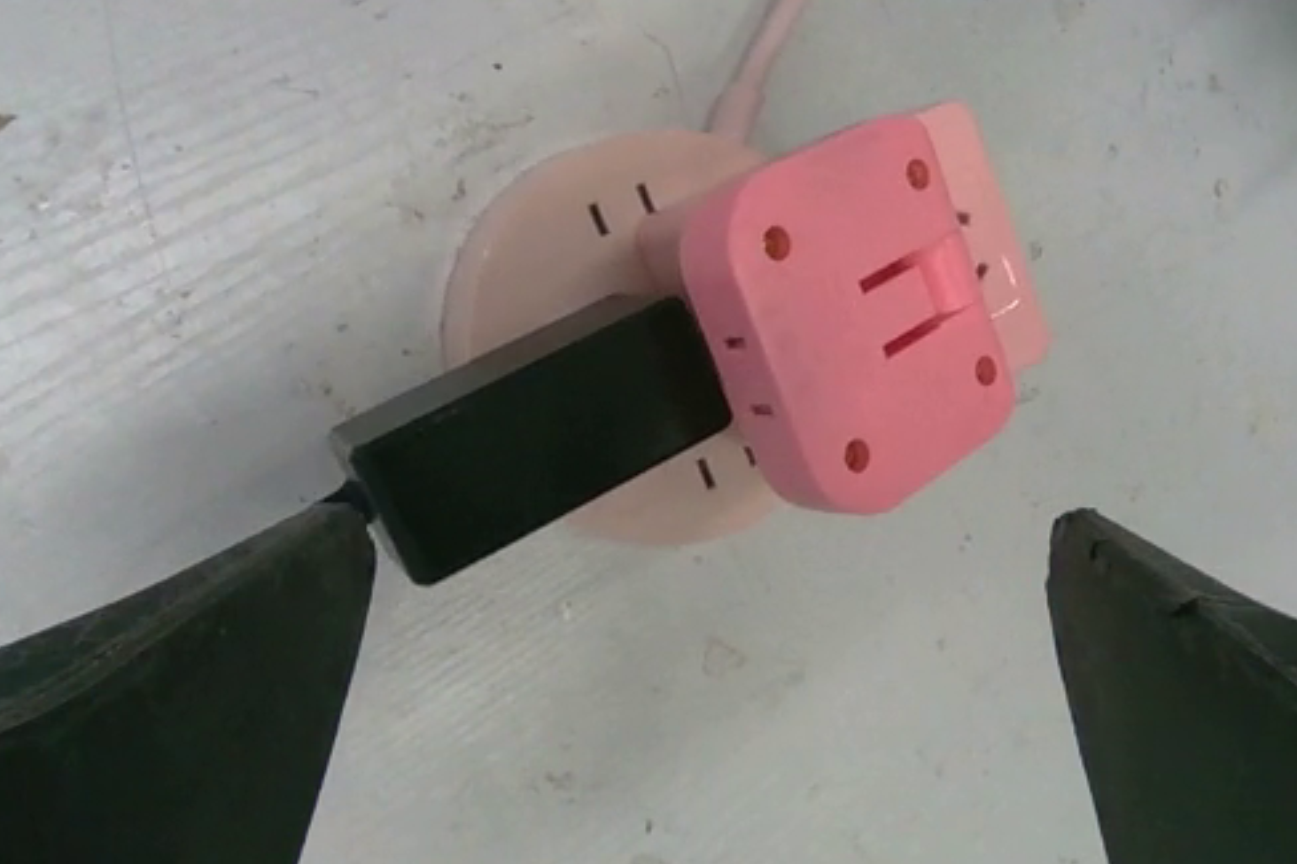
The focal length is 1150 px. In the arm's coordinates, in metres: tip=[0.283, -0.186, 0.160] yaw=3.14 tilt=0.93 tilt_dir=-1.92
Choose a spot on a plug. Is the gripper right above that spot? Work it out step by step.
Plug: pixel (830, 277)
Where the gripper would land: (551, 475)
Gap right in the image ≈ 0.039 m
Gap up in the image ≈ 0.036 m
Image right, in the arm's axes = (cos(yaw), sin(yaw)) = (cos(3.14), sin(3.14)) = (-1.000, 0.002)
Image up, in the arm's axes = (-sin(yaw), cos(yaw)) = (-0.002, -1.000)
Move = gap right × image right + gap up × image up = 0.039 × (-1.000, 0.002) + 0.036 × (-0.002, -1.000) = (-0.039, -0.036) m
Target = tip + move = (0.283, -0.186) + (-0.039, -0.036) = (0.244, -0.222) m
Distance to move = √((-0.039)² + (-0.036)²) = 0.053 m
Lined up (within 0.02 m)? 0.053 ≥ 0.02, so no
